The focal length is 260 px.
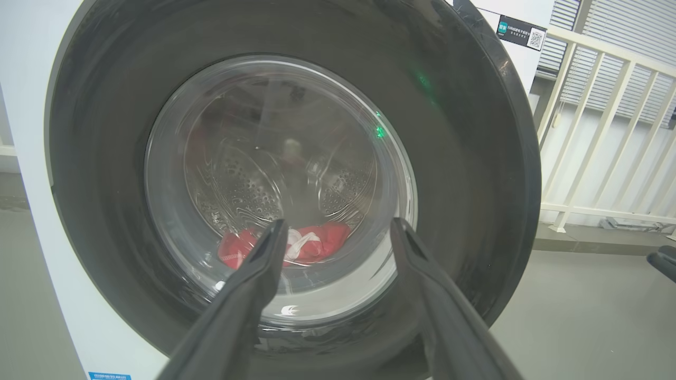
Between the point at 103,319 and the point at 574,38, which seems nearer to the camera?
the point at 103,319

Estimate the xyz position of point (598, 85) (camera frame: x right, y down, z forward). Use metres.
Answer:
(1.302, -0.595, 1.210)

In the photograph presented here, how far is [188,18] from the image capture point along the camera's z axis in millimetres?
220

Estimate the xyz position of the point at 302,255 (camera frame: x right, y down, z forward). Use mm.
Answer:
(-60, 86, 427)

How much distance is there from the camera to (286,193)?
411 millimetres

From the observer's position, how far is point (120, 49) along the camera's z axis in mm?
221

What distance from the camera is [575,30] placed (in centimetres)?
108.7

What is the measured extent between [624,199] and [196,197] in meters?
2.253

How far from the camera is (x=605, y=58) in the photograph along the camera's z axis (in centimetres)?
114.3

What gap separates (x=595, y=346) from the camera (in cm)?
78.8

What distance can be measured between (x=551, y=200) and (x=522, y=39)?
1.614 m

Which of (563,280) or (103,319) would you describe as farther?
(563,280)

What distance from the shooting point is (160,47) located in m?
0.232

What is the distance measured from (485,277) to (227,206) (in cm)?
36.1

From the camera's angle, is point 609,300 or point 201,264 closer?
point 201,264

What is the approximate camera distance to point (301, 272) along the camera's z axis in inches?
15.75

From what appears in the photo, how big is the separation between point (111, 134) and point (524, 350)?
1.069 m

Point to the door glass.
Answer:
[331,151]
